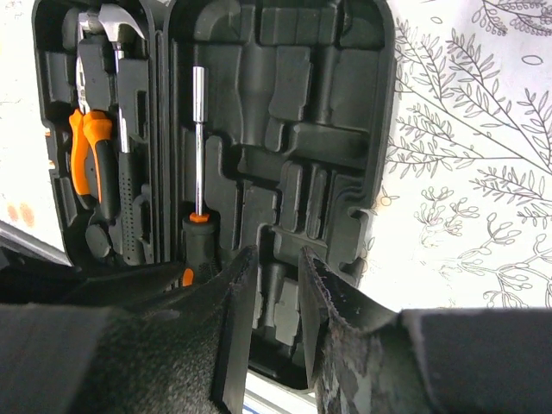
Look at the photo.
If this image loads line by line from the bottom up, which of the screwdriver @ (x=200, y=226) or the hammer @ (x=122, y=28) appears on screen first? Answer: The screwdriver.
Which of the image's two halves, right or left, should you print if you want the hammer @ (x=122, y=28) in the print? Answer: Left.
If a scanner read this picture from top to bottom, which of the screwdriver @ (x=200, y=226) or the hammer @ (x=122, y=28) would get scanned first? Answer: The hammer.
